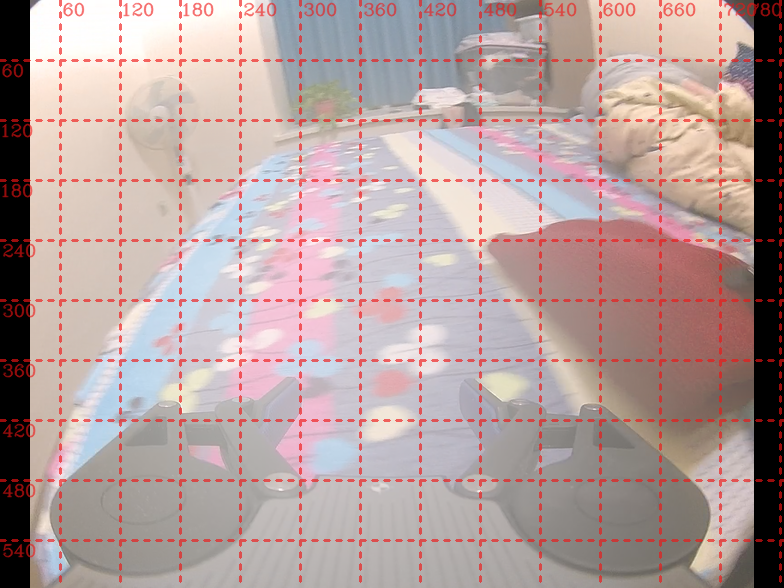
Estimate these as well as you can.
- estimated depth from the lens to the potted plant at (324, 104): 190.8 centimetres.
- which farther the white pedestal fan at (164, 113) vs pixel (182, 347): The white pedestal fan at (164, 113).
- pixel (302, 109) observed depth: 189.7 centimetres.
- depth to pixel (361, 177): 88.1 centimetres.
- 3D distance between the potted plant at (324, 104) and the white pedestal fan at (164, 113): 103.0 centimetres.
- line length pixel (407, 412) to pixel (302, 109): 217.8 centimetres.
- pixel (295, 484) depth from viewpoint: 5.8 centimetres.
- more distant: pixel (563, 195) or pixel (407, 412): Pixel (563, 195).
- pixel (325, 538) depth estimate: 4.5 centimetres.
